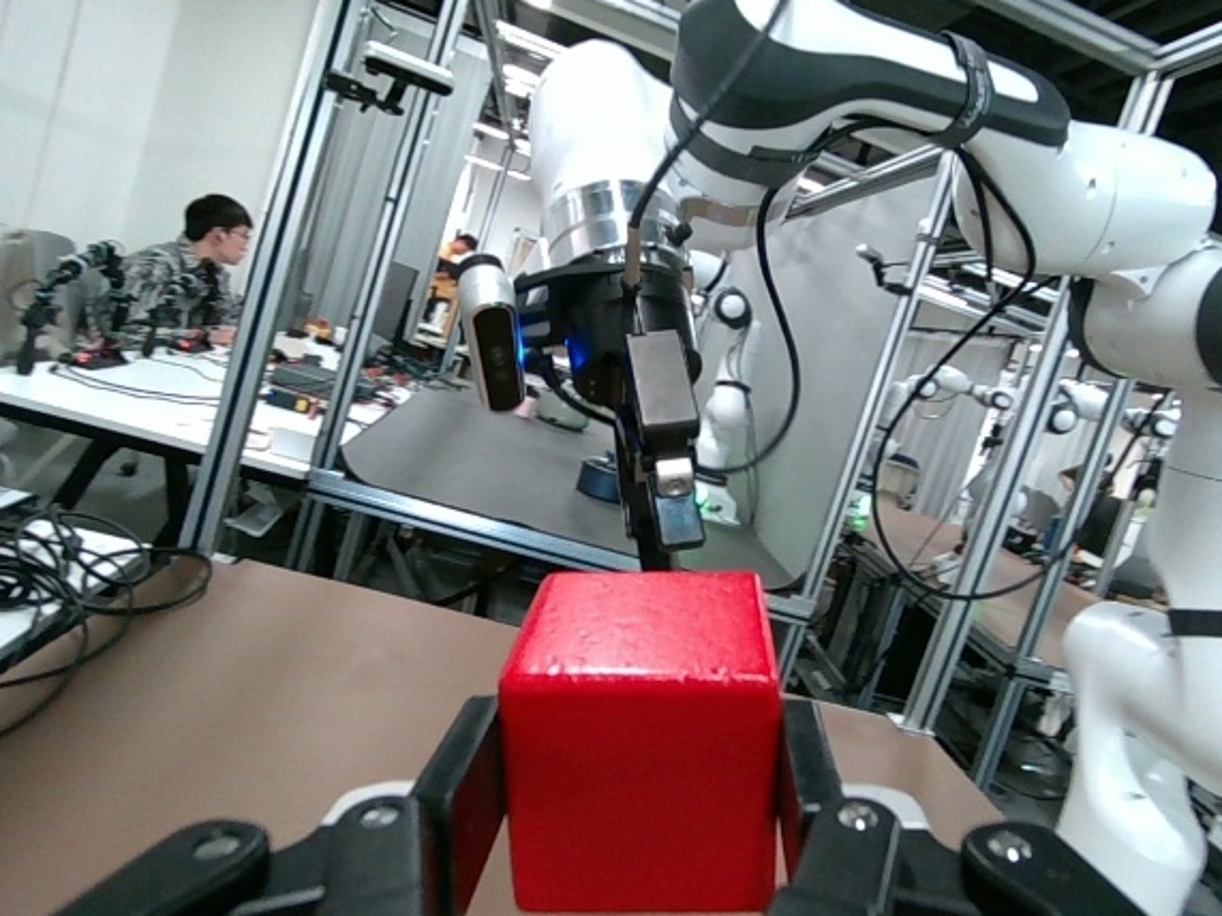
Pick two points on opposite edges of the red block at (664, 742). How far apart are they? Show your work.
Actual span: about 4.7 cm
Endpoints: (503, 742), (777, 742)
Span in pixels = 777 - 503 = 274 px
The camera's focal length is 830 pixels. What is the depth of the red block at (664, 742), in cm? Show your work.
Distance from the camera = focal length * actual span / span in pixels = 830 * 4.7 / 274 = 14.2 cm
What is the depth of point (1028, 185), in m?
0.56
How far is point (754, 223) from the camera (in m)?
0.59
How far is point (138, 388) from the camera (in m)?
1.98
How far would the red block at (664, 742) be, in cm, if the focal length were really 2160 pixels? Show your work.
Distance from the camera = focal length * actual span / span in pixels = 2160 * 4.7 / 274 = 37.1 cm
